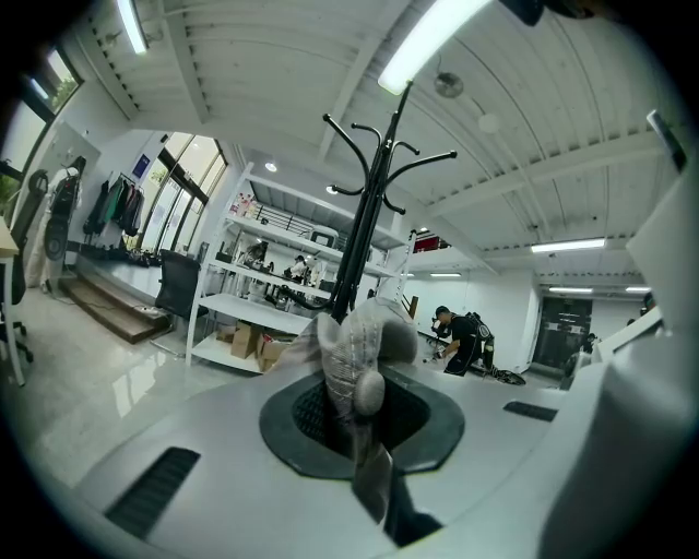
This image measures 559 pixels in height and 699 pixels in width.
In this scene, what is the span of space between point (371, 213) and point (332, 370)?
34.0 cm

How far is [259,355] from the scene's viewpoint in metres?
1.197

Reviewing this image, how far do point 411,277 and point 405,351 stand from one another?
19.529 ft

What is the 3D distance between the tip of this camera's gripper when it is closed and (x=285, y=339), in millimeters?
1506

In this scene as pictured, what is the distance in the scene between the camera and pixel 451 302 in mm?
4481

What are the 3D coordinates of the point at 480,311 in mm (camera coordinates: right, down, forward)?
(3405, 876, 3703)

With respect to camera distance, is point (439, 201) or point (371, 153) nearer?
point (371, 153)

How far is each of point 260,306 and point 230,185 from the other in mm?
6101

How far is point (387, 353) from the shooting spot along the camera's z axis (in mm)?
99

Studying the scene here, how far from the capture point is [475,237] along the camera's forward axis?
2.753m

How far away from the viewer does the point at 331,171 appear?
1.962m

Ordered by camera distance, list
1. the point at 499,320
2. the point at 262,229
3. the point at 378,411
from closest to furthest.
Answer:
the point at 378,411 < the point at 262,229 < the point at 499,320

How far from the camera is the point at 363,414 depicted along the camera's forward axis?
0.074 m

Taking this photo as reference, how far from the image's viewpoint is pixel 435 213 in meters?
2.332

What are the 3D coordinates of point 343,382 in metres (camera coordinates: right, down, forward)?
(-0.005, 0.055, 0.079)

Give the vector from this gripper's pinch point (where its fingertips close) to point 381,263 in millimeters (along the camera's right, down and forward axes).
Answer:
(374, -251, 1987)

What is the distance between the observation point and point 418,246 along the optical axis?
17.105ft

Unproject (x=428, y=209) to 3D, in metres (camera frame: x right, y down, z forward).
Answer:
(1.257, -1.152, 2.447)

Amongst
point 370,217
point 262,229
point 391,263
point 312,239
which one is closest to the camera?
point 370,217

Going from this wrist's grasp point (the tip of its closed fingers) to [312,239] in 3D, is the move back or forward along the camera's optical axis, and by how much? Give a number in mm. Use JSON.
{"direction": "forward", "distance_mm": 1389}

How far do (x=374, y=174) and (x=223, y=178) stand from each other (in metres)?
6.954

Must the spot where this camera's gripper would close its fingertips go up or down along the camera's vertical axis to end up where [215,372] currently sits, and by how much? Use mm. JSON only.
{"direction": "down", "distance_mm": 741}

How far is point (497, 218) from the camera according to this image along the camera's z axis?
2005 mm

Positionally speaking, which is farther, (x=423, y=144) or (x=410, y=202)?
(x=410, y=202)

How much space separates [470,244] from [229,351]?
4.181 meters

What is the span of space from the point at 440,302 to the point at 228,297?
5273 millimetres
